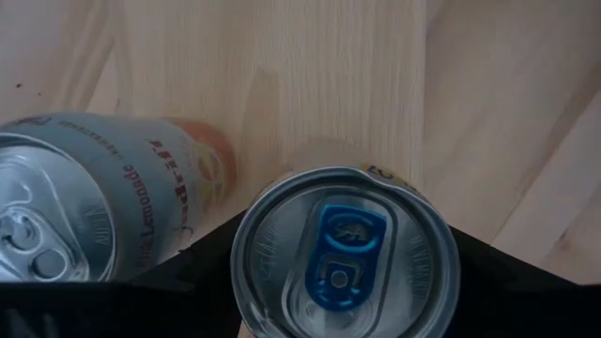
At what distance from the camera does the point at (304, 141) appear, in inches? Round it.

8 in

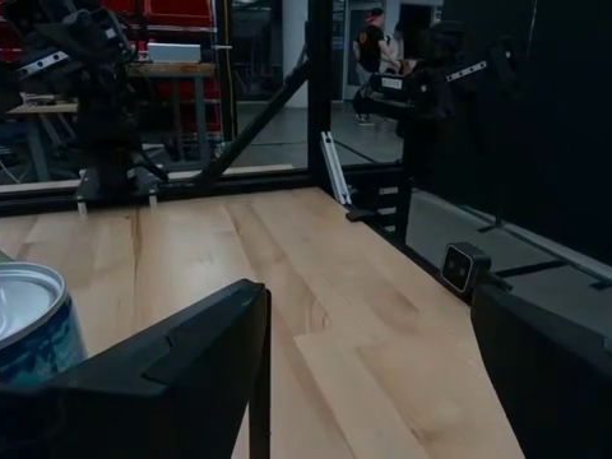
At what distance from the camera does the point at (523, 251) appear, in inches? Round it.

94 in

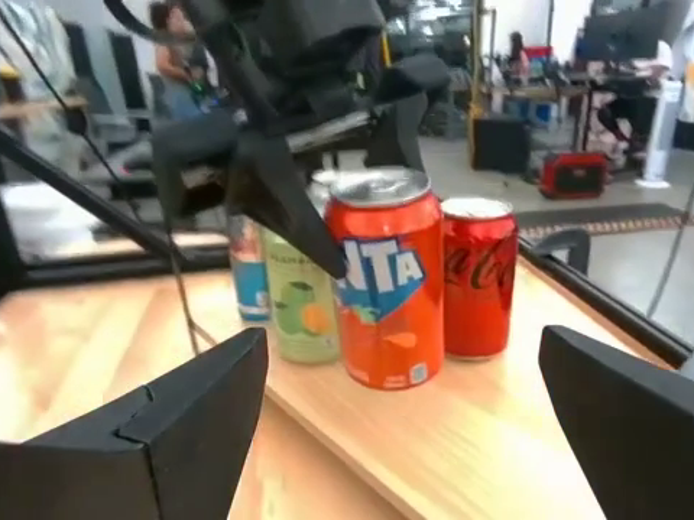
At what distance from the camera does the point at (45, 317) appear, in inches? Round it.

22 in

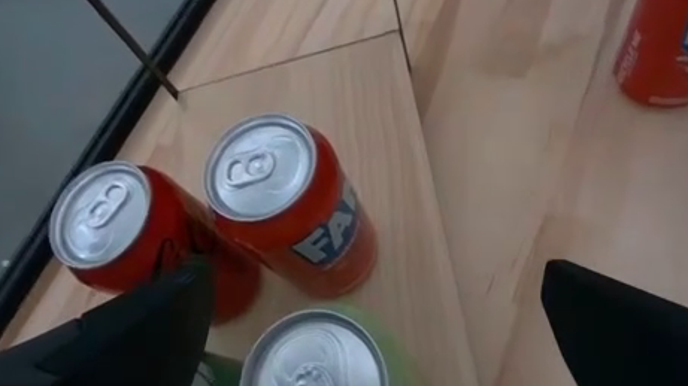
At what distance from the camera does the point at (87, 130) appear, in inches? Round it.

67 in

